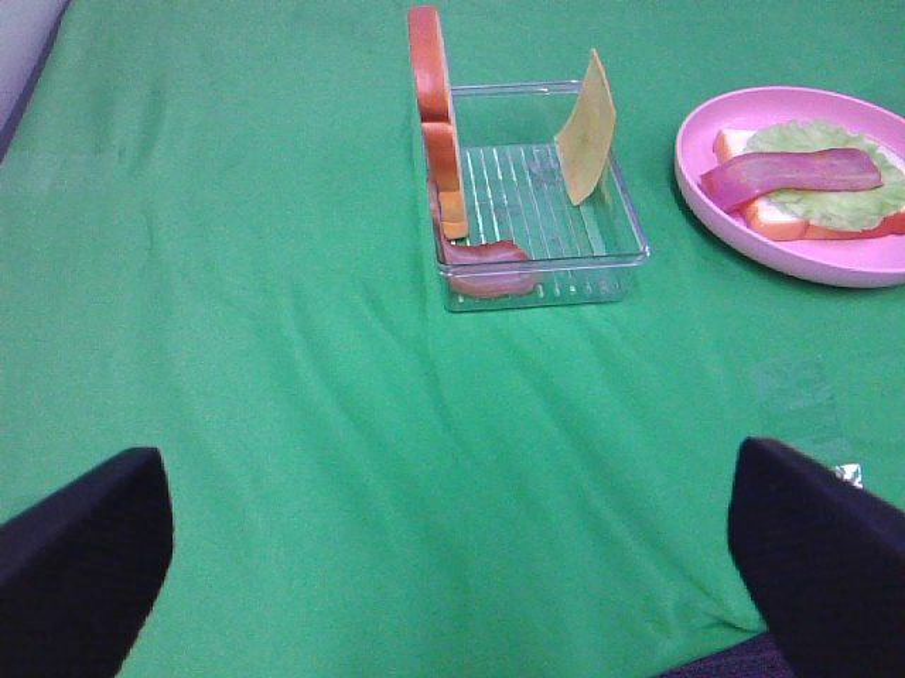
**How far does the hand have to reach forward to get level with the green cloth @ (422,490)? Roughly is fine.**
Roughly 22 cm ahead of the tips.

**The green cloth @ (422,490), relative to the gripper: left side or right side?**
Left, as far as I can tell.

